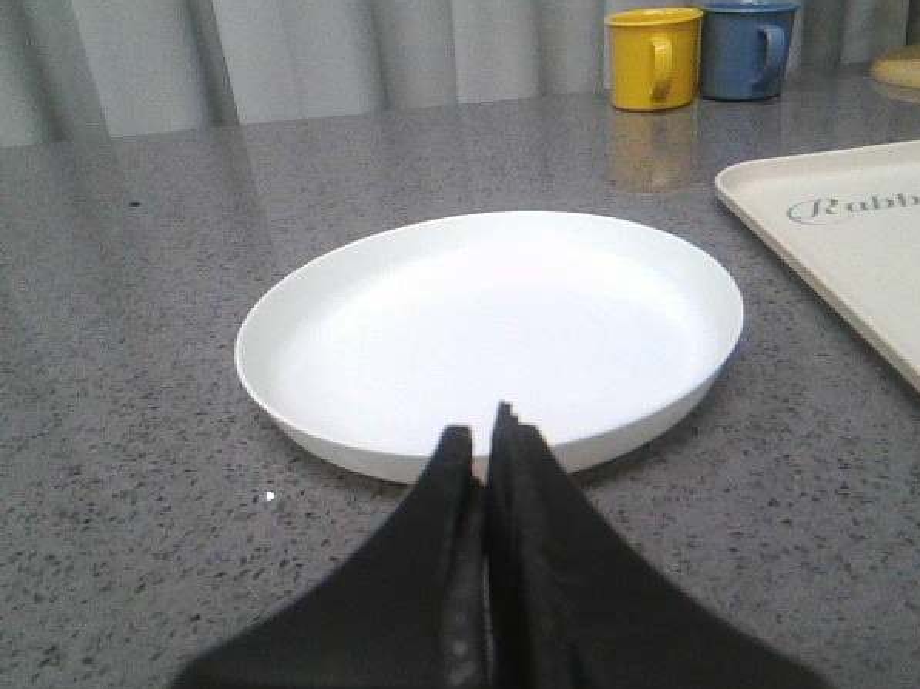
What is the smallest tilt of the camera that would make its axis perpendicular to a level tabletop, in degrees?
60°
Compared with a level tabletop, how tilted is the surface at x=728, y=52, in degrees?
87°
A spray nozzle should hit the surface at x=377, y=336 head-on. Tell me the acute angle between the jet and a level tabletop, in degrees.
89°
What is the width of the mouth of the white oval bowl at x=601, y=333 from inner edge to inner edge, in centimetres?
17.9 centimetres
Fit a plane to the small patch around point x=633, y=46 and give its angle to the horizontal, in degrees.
87°
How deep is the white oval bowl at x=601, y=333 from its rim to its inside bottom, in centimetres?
1.9 centimetres
